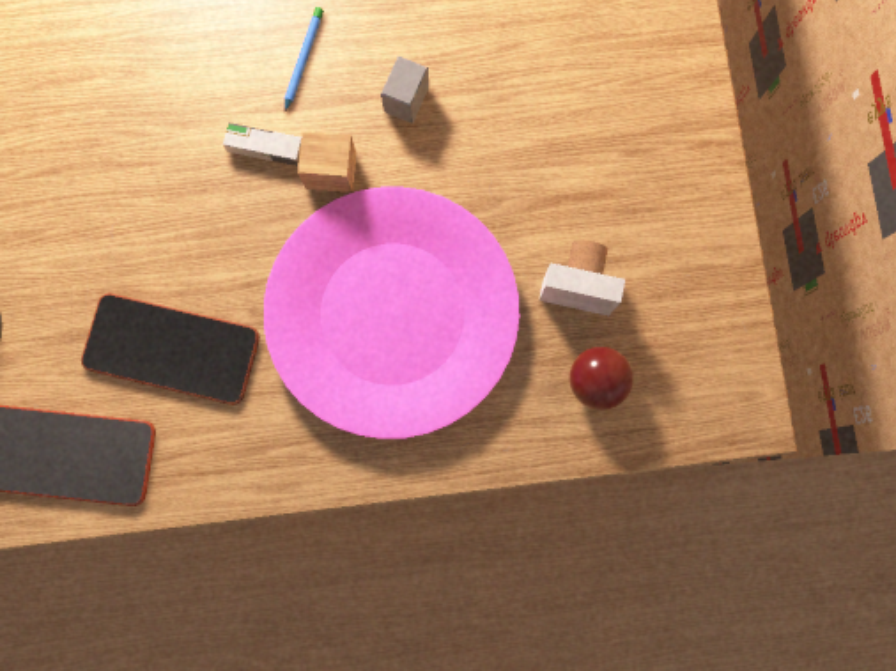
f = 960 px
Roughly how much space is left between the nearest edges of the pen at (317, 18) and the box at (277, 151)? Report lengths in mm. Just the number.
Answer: 26
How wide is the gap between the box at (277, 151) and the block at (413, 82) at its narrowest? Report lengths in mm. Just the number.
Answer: 82
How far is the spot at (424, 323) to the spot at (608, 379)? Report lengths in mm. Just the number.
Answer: 179
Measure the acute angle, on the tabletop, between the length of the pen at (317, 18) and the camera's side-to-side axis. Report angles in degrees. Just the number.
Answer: 73
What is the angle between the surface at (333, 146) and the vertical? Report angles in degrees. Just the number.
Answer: 90
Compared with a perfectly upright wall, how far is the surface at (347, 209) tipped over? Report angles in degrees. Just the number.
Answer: 67
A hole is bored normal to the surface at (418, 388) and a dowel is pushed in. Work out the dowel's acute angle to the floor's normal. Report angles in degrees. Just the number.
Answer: 18
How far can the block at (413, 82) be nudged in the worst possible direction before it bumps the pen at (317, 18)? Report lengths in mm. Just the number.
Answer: 87
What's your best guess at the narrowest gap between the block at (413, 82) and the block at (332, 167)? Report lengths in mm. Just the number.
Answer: 48
